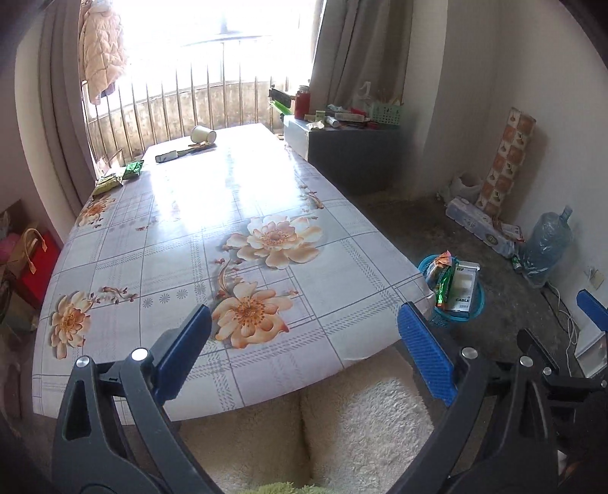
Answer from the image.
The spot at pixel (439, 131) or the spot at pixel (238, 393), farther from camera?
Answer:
The spot at pixel (439, 131).
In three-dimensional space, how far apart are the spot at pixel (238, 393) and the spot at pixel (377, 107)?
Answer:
51.7 inches.
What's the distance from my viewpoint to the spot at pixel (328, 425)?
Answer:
7.2 inches.
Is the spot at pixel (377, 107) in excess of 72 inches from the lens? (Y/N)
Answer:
N.
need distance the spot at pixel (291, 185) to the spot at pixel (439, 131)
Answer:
44.9 inches.
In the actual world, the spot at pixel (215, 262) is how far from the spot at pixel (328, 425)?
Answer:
9.4 inches.
